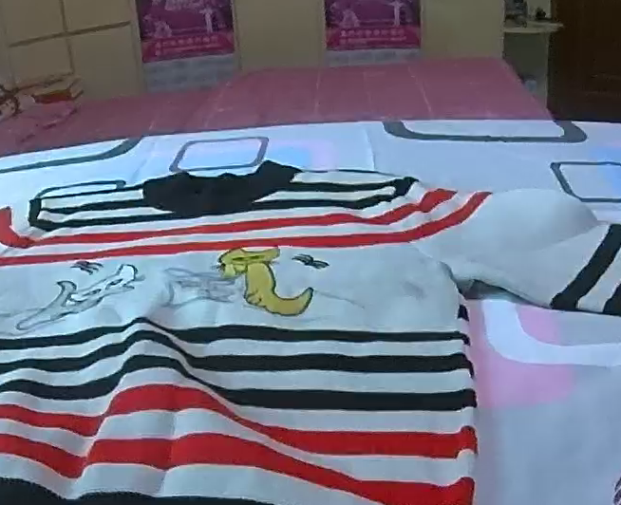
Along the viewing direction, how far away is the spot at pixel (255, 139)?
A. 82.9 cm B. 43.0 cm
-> A
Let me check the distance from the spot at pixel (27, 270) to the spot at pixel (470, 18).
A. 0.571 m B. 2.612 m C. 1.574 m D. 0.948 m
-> B
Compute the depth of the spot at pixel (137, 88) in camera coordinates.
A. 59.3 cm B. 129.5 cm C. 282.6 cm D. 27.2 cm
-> C
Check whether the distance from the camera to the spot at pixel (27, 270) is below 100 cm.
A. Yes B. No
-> A
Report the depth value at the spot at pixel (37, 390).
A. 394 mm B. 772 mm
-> A
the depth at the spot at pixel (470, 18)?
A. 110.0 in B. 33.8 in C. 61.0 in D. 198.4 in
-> A
